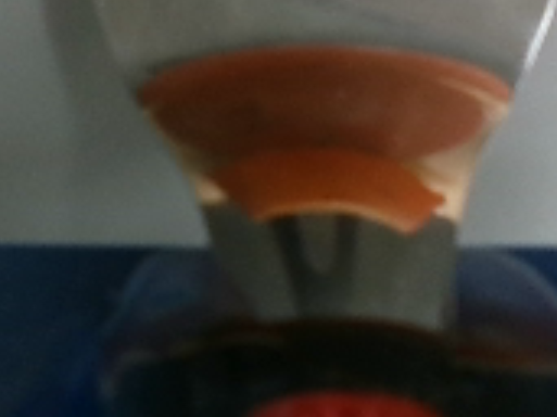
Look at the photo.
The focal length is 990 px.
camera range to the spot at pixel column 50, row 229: 11 centimetres
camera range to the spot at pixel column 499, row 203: 11 centimetres
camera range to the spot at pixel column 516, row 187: 11 centimetres
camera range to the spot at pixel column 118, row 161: 11 centimetres
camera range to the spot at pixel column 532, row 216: 11 centimetres
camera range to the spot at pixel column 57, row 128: 11 centimetres
